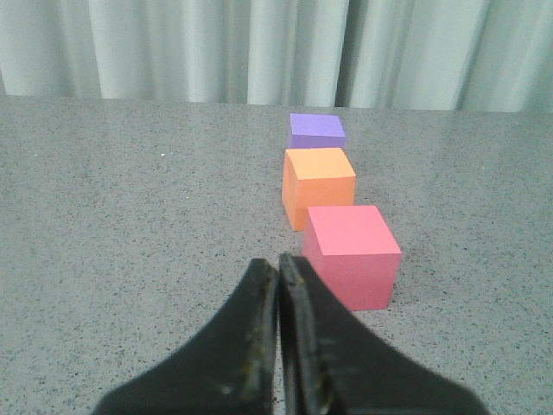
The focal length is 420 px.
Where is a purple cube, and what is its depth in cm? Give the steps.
Position in the image: (312, 130)
Opposite edges: (289, 130), (343, 130)
Size in the image = 343 - 289 = 54 px
Real size ≈ 6.2 cm
Distance = focal length × real size / size in the image = 420 × 6.2 / 54 = 48.2 cm
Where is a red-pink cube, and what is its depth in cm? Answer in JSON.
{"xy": [350, 245], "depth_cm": 31.3}
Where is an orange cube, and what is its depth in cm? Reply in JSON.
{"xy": [320, 175], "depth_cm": 39.5}
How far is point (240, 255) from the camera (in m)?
0.385
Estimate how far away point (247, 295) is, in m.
0.096
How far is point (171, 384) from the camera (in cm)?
6.0
